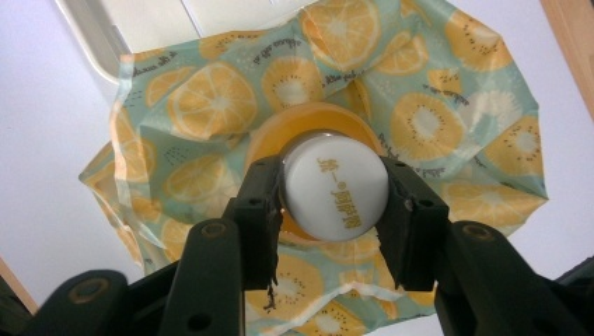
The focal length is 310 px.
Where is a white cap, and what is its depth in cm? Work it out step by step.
Pixel: (335, 198)
Edges: (335, 135), (335, 240)
Apparent size = 240 − 135 = 105 px
True size ≈ 3.2 cm
Distance = focal length × true size / apparent size = 310 × 3.2 / 105 = 9.4 cm
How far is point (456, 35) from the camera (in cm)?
19.0
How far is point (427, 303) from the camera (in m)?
0.221
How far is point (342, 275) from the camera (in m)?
0.191
